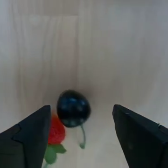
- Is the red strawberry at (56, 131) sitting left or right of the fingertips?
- left
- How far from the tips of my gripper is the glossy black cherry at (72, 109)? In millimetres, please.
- 4 millimetres
